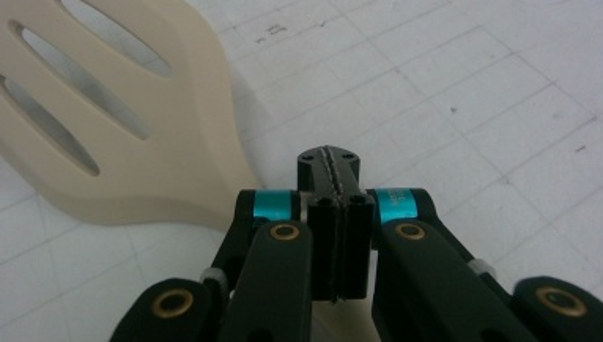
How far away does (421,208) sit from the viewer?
0.08 meters

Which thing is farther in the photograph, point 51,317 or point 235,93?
point 235,93

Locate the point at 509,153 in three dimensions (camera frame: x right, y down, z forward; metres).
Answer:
(0.073, -0.006, 0.123)

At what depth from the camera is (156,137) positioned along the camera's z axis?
0.10 metres

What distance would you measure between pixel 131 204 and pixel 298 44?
0.307 ft

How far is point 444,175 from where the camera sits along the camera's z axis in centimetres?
11.9

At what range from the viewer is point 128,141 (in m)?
0.10

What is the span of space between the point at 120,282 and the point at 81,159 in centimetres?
4.8

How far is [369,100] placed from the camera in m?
0.13

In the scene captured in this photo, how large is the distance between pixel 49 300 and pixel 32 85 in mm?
66

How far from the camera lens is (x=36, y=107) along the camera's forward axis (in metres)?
0.13

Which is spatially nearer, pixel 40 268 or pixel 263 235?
pixel 263 235

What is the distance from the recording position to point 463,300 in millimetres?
52

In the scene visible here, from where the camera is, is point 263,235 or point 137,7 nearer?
point 263,235

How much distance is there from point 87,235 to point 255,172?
0.193 ft

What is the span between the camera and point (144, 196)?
107 millimetres

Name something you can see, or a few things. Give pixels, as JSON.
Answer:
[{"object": "spatula", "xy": [106, 111]}]

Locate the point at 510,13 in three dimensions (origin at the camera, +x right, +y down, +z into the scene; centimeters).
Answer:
(9.6, -7.2, 15.7)
